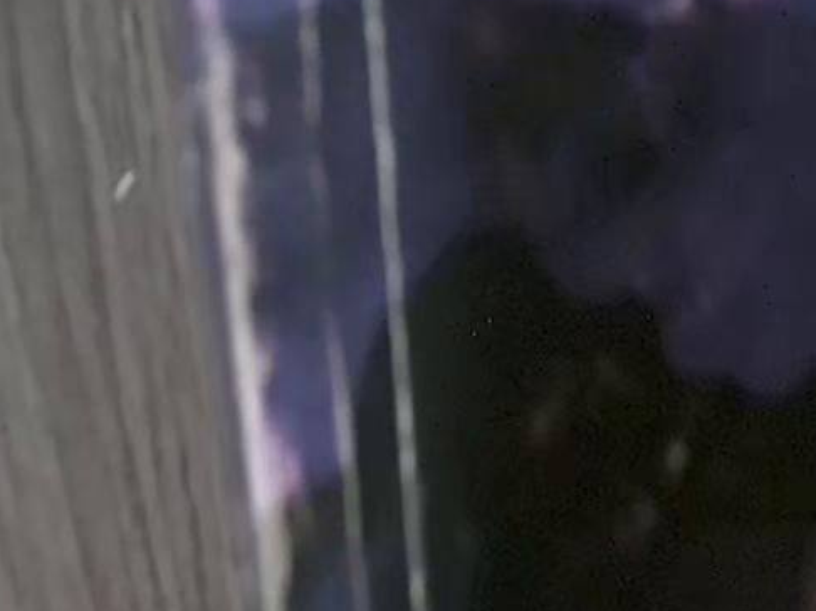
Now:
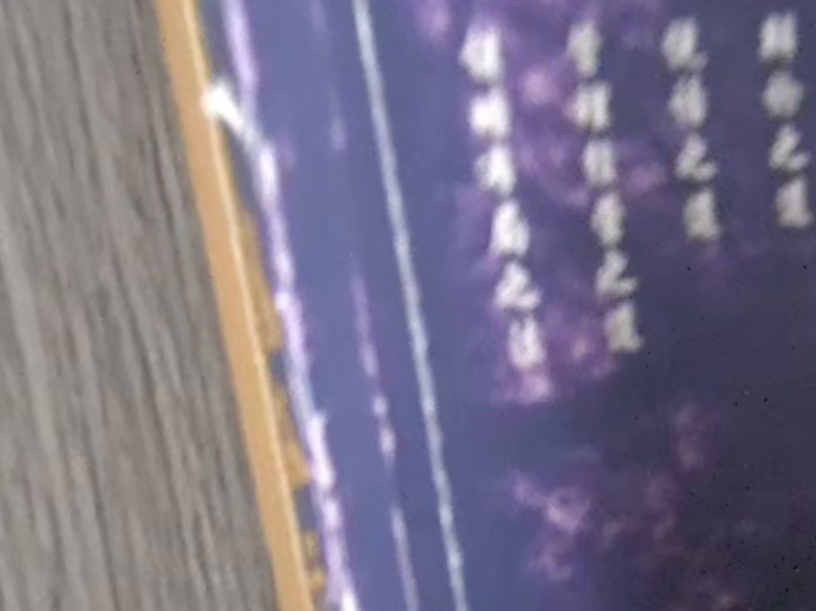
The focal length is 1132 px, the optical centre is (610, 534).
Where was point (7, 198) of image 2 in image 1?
out of view
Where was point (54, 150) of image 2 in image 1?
out of view
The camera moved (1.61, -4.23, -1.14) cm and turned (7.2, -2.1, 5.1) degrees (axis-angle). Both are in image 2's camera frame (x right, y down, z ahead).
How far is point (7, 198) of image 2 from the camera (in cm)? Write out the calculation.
Same point in image 1: out of view, so can't triangulate
Estimated depth ≈ 13.3 cm
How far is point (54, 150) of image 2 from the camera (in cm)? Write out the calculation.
Same point in image 1: out of view, so can't triangulate
Estimated depth ≈ 13.5 cm
